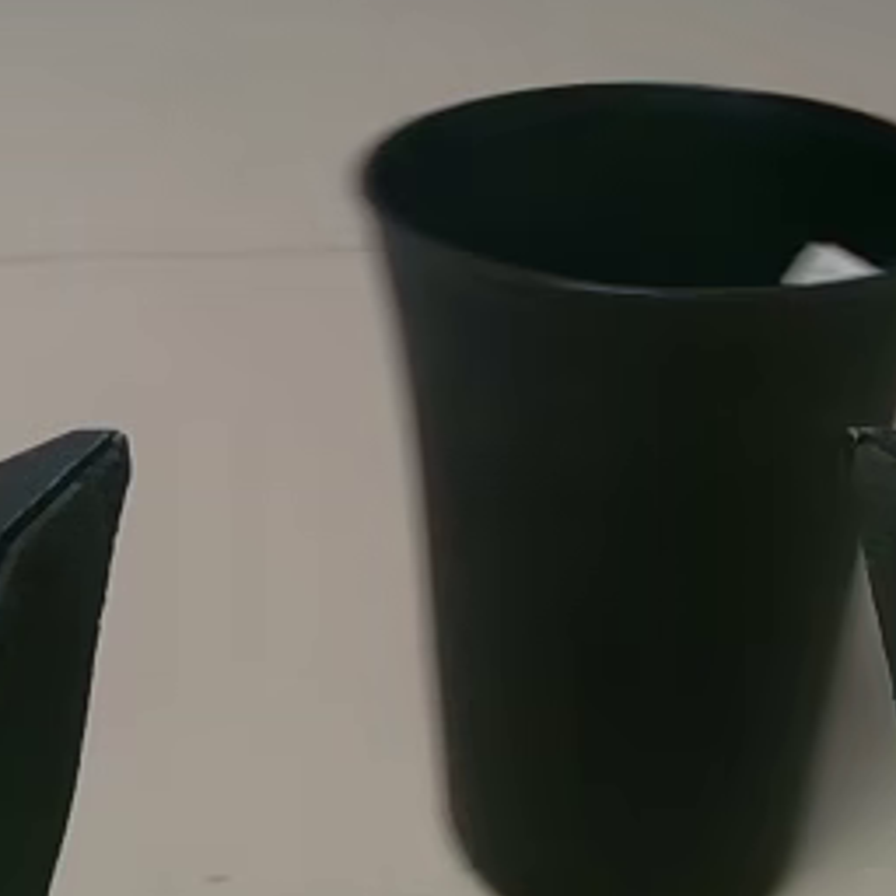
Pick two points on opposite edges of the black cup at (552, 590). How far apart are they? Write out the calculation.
True size ≈ 13.2 cm
Edges: (473, 862), (700, 90)
Size in pixels = √((700 - 473)² + (862 - 90)²) = 805 px
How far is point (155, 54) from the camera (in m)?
0.722
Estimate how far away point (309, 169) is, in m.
0.551
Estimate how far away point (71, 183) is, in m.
0.543
